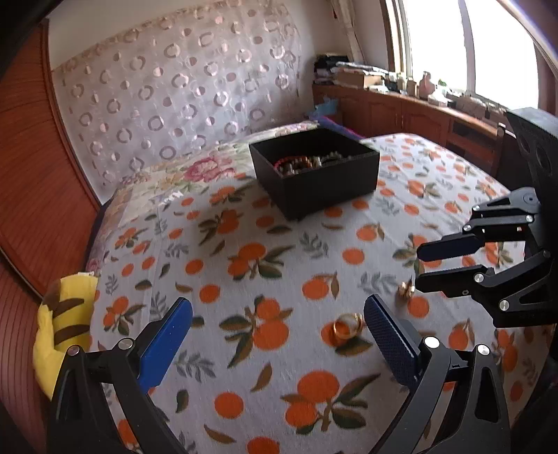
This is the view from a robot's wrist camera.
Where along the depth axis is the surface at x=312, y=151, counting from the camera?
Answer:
0.320 m
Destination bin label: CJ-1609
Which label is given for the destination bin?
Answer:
The destination bin label is CJ-1609.
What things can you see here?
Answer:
Bed, floral sheet, black box, small shiny items, headboard cover, yellow fabric, wooden furniture, black gripper parts.
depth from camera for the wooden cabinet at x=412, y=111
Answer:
1.052 m
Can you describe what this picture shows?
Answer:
A bed with an orange-flowered sheet holds an open black box and a couple of small shiny items, with black gripper parts at the photo's edges and wooden furniture behind.
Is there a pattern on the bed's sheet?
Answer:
Yes, the sheet has a printed pattern.
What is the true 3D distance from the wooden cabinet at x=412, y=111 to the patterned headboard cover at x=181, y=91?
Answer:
1.848 m
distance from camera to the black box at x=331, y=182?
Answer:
0.220 m
